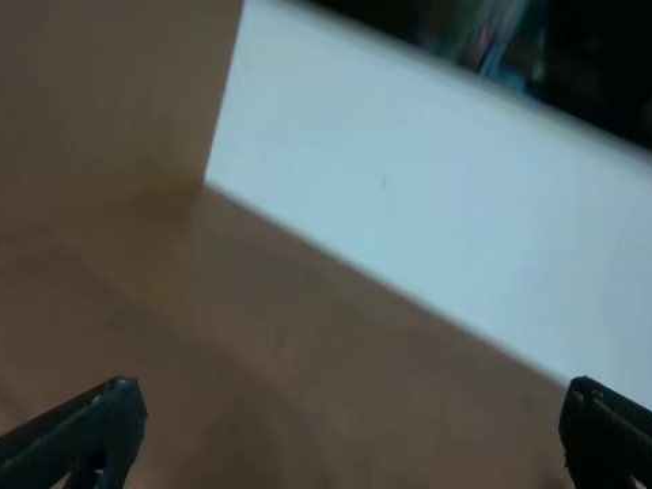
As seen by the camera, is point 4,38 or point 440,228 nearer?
point 4,38

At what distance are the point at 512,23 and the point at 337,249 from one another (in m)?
0.468

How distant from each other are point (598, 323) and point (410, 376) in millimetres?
332

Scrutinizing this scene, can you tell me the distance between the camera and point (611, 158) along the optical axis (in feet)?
2.008

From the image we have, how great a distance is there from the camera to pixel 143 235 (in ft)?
2.331

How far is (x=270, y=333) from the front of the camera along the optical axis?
617mm

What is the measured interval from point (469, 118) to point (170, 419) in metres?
0.575

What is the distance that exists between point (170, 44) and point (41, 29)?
0.193m

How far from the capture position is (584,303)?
0.692 meters

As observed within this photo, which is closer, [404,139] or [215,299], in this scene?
[215,299]

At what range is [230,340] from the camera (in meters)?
0.581

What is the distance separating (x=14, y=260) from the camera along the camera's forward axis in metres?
0.577

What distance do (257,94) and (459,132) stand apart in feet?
1.198

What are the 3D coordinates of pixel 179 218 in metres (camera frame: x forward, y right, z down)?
(0.788, -0.256, -0.047)

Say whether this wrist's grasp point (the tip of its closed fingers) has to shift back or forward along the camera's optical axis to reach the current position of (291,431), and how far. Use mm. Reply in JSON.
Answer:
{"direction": "forward", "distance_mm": 398}

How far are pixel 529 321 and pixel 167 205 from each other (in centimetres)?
66.8

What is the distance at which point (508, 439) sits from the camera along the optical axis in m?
0.588

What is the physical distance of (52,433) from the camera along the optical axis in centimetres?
7.3

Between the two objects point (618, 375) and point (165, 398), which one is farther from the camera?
point (618, 375)

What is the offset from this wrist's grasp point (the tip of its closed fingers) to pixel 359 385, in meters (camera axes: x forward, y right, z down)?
(0.493, 0.042, 0.154)

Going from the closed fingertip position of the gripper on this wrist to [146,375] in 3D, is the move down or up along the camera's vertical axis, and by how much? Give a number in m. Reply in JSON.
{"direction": "down", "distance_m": 0.111}

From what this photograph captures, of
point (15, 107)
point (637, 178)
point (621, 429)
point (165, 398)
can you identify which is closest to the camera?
point (621, 429)

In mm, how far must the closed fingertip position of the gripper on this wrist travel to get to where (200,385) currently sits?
454

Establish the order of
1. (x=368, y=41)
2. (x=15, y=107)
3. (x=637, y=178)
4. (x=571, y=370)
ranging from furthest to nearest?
(x=571, y=370) → (x=368, y=41) → (x=637, y=178) → (x=15, y=107)

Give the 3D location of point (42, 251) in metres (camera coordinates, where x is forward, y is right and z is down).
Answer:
(0.606, -0.381, 0.010)

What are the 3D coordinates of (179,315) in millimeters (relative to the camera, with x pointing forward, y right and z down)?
(589, -192, 94)

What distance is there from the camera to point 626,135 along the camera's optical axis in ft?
2.018
